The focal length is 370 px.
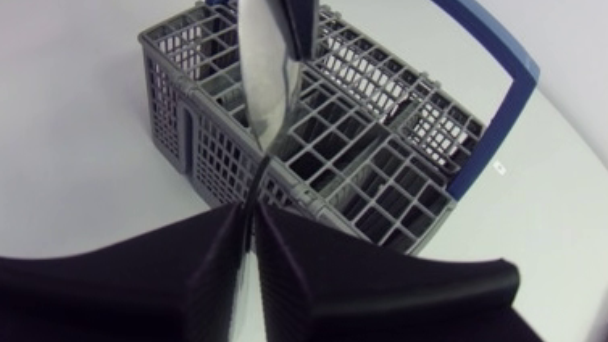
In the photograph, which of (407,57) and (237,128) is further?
(407,57)

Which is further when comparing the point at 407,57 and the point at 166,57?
the point at 407,57

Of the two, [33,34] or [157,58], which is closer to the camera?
[157,58]

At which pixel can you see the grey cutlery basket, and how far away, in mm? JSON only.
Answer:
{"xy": [379, 149], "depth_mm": 207}

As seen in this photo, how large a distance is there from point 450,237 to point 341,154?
20.1 centimetres

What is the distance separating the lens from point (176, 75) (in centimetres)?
20.1

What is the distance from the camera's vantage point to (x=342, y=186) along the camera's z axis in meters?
0.188

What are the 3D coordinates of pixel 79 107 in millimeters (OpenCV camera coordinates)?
(-219, -57, 309)

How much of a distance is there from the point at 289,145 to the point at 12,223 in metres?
0.237

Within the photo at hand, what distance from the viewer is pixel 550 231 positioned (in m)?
0.373

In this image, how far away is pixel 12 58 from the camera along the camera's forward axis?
12.41 inches

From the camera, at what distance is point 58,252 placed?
0.764 ft

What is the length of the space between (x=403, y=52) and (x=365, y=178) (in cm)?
35.9

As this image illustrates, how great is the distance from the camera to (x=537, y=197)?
1.311 ft

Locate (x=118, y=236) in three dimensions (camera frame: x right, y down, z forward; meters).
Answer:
(-0.141, 0.055, 0.257)

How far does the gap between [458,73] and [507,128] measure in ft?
1.274

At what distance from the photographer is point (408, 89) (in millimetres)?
250

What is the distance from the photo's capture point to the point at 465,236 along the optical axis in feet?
1.117
